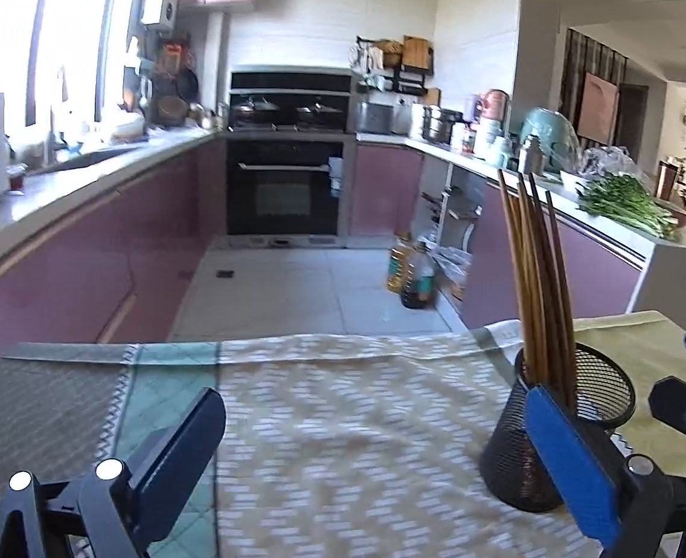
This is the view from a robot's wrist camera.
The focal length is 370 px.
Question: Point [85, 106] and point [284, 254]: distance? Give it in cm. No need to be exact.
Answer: About 162 cm apart.

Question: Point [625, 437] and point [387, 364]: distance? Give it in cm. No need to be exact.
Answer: About 25 cm apart.

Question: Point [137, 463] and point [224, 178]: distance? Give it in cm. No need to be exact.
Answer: About 238 cm apart.

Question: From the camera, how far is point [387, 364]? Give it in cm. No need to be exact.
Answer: About 35 cm from the camera.

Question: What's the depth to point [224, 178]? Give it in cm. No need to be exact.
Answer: 223 cm from the camera.

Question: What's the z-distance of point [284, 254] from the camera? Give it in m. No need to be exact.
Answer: 2.42 m, roughly.

